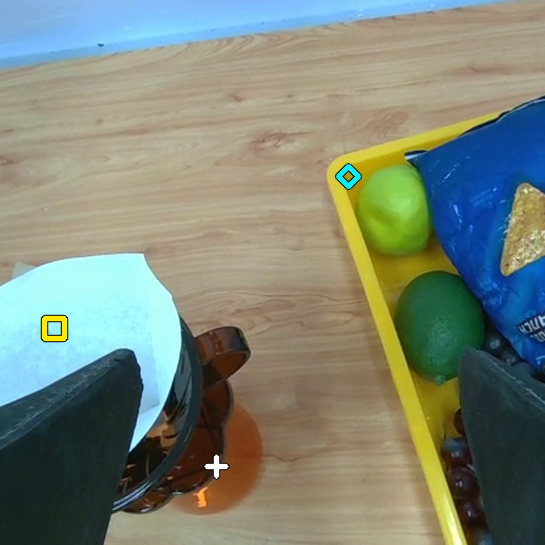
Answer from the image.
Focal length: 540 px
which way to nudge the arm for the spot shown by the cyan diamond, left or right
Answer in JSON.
{"estimate": "right"}
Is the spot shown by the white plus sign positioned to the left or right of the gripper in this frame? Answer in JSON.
{"estimate": "left"}
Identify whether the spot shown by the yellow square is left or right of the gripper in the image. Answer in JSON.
{"estimate": "left"}
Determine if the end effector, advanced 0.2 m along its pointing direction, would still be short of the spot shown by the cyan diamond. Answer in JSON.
{"estimate": true}
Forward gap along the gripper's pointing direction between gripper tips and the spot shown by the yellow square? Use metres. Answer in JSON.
{"estimate_m": 0.050}
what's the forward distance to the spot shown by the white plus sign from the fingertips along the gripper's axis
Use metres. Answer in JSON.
{"estimate_m": 0.034}
